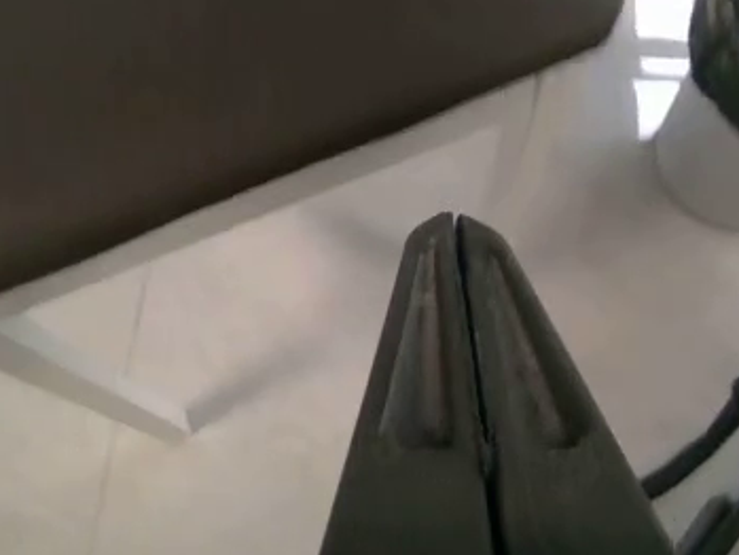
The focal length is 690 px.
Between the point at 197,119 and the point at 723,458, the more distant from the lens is the point at 723,458.
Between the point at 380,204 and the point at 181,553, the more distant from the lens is the point at 380,204.
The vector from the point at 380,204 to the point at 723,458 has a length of 46.7 cm.
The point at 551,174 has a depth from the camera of 79.9 cm.
